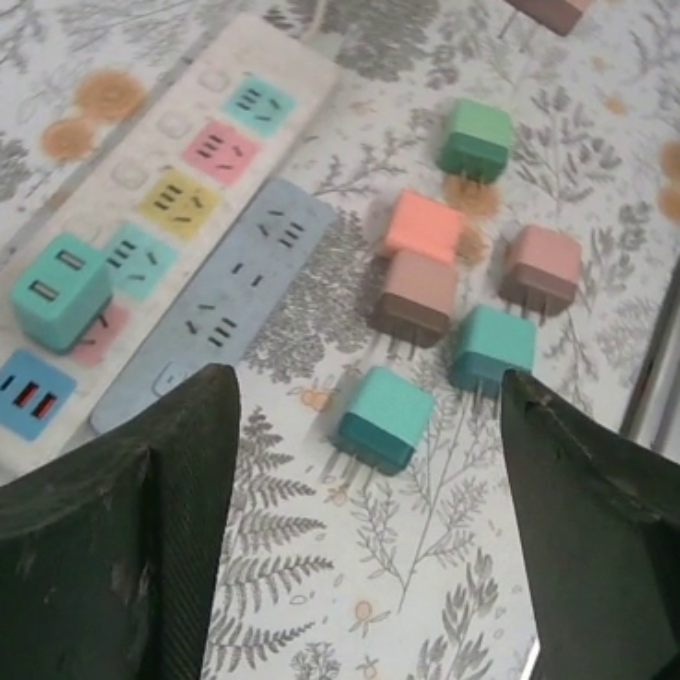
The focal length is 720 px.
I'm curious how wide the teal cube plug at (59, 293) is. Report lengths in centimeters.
5cm.
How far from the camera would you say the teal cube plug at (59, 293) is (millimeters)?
312mm.
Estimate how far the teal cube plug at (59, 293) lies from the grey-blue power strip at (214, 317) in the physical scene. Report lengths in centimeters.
8cm.
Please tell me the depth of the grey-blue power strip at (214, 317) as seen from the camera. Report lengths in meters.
0.38m.
